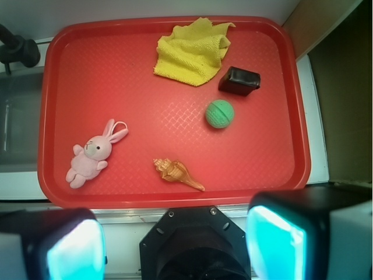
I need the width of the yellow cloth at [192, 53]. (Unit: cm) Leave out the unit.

10.7

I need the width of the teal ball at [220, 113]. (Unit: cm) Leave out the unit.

4.0

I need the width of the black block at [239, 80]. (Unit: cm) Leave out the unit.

3.9

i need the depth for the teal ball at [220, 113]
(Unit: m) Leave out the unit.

0.272

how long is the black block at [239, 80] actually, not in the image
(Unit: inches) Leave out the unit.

2.3

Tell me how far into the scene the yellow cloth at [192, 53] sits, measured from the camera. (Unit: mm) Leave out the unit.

305

